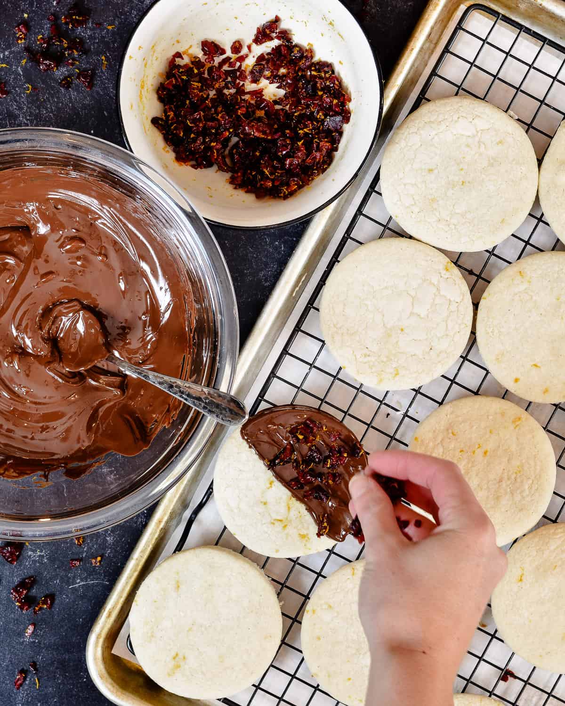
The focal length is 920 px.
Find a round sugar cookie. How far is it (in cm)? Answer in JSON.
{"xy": [458, 173], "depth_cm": 52.5}
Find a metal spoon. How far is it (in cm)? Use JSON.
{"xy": [190, 394], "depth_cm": 44.6}
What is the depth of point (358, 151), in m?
0.510
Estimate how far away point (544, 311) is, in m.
0.538
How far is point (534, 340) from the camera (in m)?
0.538
